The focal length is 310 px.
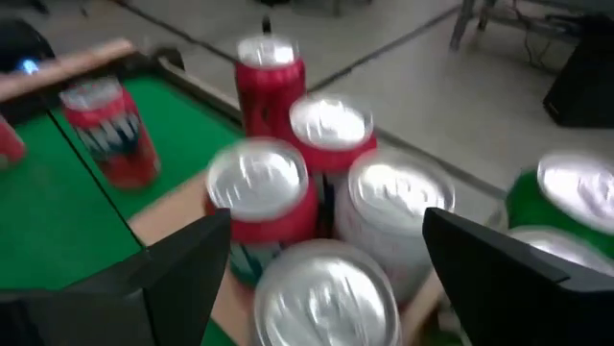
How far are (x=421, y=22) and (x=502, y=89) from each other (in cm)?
113.2

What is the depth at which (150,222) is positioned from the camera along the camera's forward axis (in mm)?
291

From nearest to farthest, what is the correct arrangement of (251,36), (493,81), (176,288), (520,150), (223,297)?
1. (176,288)
2. (223,297)
3. (520,150)
4. (493,81)
5. (251,36)

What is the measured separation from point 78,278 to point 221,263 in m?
0.30

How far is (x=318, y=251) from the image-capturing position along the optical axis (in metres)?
0.14

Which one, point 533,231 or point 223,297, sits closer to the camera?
point 533,231

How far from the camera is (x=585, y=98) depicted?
168.9 centimetres

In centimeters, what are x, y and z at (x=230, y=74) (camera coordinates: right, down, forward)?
(-51.3, -66.4, 212.9)

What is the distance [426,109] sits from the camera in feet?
6.35

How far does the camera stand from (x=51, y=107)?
0.49m

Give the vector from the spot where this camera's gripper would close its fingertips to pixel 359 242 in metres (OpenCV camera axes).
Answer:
(0.016, 0.016, 0.043)

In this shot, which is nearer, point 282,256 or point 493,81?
point 282,256

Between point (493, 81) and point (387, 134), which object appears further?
point (493, 81)

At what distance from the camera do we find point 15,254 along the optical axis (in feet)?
1.05

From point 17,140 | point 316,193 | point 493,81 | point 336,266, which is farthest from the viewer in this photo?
point 493,81

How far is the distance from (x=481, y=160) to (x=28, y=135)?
69.55 inches

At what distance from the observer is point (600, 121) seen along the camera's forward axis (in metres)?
1.78

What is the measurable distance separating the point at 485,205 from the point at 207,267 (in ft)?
5.20

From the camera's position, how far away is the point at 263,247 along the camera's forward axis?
0.16 metres

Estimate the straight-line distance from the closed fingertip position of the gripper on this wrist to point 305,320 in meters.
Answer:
0.04

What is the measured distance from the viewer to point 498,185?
4.893 feet

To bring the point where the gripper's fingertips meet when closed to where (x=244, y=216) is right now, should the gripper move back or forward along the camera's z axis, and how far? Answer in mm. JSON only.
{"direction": "forward", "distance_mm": 41}

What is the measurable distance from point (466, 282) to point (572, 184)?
0.410ft

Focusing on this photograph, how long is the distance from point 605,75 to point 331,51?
1636 mm

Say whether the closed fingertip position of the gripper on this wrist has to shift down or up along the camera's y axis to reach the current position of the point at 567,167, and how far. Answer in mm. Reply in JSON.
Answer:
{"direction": "up", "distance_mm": 21}

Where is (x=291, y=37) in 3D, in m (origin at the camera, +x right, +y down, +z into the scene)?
(-0.120, -1.120, 2.588)

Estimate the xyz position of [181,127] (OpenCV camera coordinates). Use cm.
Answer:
(-18.5, -6.6, 46.4)
